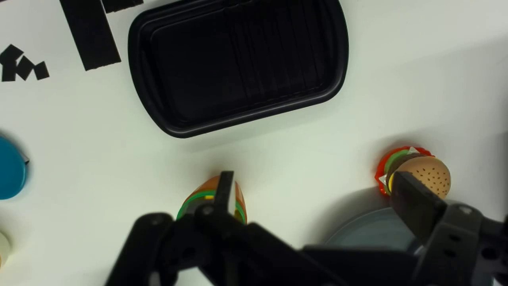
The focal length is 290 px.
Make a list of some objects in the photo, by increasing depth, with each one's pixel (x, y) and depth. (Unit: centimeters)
1. toy hamburger: [419, 162]; 33.6 cm
2. black tape strip: [91, 32]; 36.4 cm
3. black rectangular tray: [197, 67]; 36.6 cm
4. black tape strip: [12, 53]; 37.2 cm
5. black tape strip: [25, 66]; 37.6 cm
6. black tape strip: [41, 72]; 37.7 cm
7. black tape strip: [8, 72]; 37.8 cm
8. blue round lid: [12, 165]; 39.7 cm
9. gray round plate: [383, 228]; 41.0 cm
10. cream round object: [4, 246]; 42.4 cm

